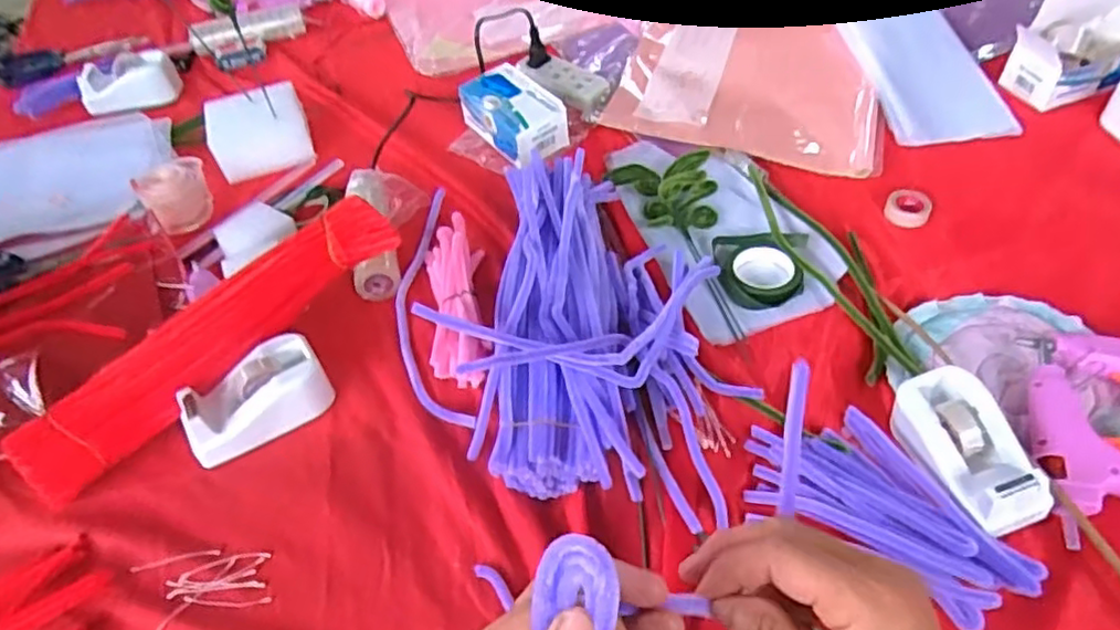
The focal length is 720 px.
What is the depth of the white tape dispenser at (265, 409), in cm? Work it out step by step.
Opposite edges: (186, 436), (321, 364)
Real span ≈ 11.2 cm
Apparent span = sqrt((321 - 186)^2 + (436 - 364)^2) = 153 px
Depth = focal length * real span / apparent span = 720 * 11.2 / 153 = 52.7 cm
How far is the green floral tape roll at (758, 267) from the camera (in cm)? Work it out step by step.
Opposite edges: (718, 276), (804, 276)
Real span ≈ 7.0 cm
Apparent span = 804 - 718 = 86 px
Depth = focal length * real span / apparent span = 720 * 7.0 / 86 = 58.6 cm
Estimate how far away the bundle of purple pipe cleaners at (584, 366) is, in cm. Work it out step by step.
Opposite edges: (416, 302), (725, 528)
Real span ≈ 29.3 cm
Apparent span = sqrt((725 - 416)^2 + (528 - 302)^2) = 383 px
Depth = focal length * real span / apparent span = 720 * 29.3 / 383 = 55.1 cm
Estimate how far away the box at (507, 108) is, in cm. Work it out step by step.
Opposite edges: (473, 78), (558, 151)
Real span ≈ 11.5 cm
Apparent span = sqrt((558 - 473)^2 + (151 - 78)^2) = 112 px
Depth = focal length * real span / apparent span = 720 * 11.5 / 112 = 73.9 cm
